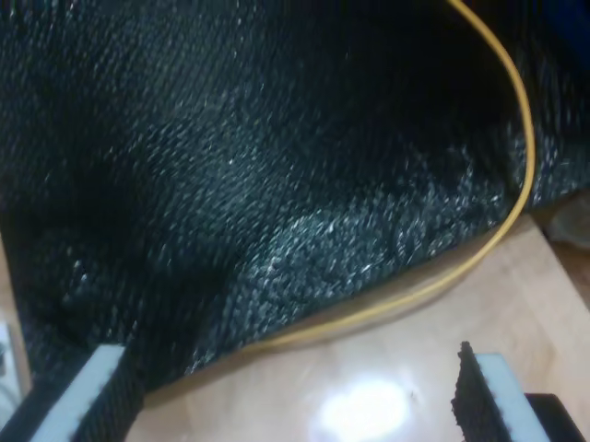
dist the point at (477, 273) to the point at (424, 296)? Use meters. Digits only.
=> 0.045
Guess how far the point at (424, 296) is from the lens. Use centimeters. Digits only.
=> 42.3
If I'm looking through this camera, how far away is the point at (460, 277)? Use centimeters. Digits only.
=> 42.8
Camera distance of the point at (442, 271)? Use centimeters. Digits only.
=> 42.9
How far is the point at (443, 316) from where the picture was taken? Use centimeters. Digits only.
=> 41.7
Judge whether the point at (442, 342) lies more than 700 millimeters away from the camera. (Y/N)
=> N
